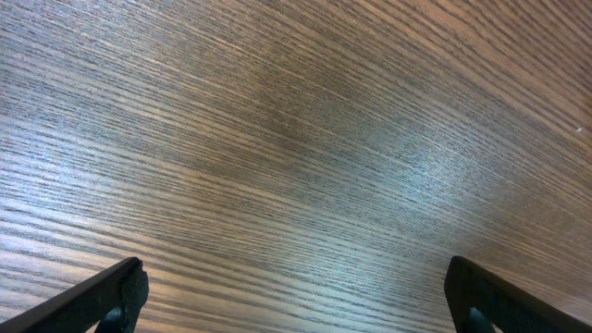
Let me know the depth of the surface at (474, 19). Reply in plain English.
The z-distance from the camera to the surface at (474, 19) is 12.0 cm.
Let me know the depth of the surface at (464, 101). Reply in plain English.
The z-distance from the camera to the surface at (464, 101) is 13.4 cm.
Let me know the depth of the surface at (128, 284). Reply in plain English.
The z-distance from the camera to the surface at (128, 284) is 8.6 cm.
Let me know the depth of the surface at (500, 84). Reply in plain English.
The z-distance from the camera to the surface at (500, 84) is 13.4 cm.
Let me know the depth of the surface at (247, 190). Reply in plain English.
The z-distance from the camera to the surface at (247, 190) is 12.8 cm.
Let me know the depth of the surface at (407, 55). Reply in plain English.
The z-distance from the camera to the surface at (407, 55) is 12.0 cm.
